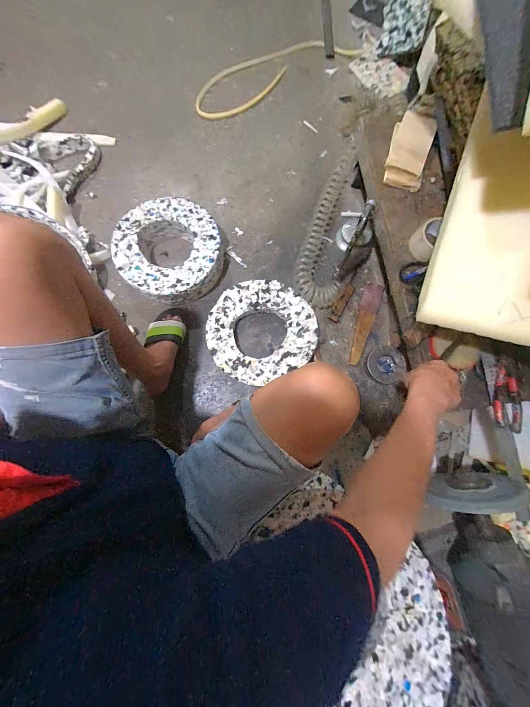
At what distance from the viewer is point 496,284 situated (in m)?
0.42

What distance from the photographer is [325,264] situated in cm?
78.9

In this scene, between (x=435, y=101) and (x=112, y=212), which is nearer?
(x=435, y=101)

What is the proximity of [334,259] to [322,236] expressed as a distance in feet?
0.29

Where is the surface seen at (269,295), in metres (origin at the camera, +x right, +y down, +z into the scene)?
(0.014, -0.173, 0.727)

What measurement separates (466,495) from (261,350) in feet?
1.77

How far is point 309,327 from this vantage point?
69.0 cm

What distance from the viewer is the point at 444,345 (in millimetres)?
532

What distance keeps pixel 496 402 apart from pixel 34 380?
2.640 ft

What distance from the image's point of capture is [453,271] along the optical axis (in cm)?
43.4

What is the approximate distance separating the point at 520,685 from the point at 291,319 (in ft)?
2.48

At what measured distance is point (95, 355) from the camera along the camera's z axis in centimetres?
36.6

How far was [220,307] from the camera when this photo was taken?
71.4cm

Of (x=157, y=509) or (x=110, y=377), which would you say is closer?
(x=157, y=509)

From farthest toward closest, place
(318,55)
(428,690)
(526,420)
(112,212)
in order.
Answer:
(318,55) > (112,212) > (526,420) > (428,690)

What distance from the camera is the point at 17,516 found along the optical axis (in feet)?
0.99

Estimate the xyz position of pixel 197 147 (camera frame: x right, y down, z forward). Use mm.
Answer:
(-246, -753, 888)

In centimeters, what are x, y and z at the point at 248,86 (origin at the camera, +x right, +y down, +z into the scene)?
(-7.0, -111.4, 101.3)

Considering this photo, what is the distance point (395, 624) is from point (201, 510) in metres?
0.35

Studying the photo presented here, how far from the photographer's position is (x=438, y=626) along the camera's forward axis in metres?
0.37

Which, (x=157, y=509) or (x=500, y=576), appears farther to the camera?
(x=500, y=576)

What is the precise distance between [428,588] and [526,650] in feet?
0.49

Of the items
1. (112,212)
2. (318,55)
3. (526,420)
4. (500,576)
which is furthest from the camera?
(318,55)
